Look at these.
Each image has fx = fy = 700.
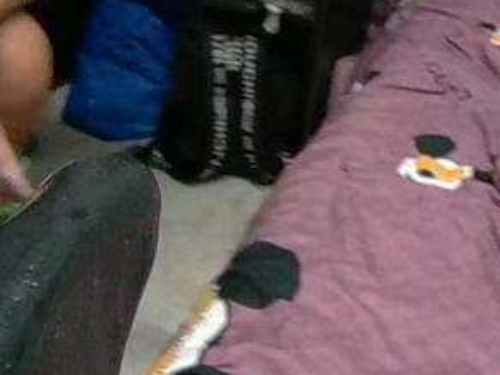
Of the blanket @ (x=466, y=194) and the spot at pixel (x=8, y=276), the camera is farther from the blanket @ (x=466, y=194).
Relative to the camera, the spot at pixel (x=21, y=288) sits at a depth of 7 cm.
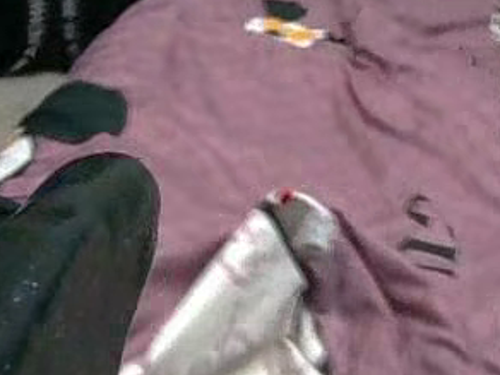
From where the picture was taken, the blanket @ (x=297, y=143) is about 59 cm away.
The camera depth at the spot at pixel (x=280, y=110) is 63 cm.
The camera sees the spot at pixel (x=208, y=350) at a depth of 34 cm.
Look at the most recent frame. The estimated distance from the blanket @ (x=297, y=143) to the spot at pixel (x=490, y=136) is 20 cm.
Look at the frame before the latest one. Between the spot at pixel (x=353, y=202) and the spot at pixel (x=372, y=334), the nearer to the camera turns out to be the spot at pixel (x=372, y=334).
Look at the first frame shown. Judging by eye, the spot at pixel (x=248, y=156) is 143 cm from the camera.
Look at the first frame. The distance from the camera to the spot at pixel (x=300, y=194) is 79 cm.
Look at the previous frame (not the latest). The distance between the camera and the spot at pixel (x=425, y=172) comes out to 83 cm.
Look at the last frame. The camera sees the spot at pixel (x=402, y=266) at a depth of 38 cm.
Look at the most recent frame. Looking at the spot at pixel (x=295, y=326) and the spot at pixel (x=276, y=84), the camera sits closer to the spot at pixel (x=295, y=326).
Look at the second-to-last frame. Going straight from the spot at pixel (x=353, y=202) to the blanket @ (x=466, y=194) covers 14 cm.
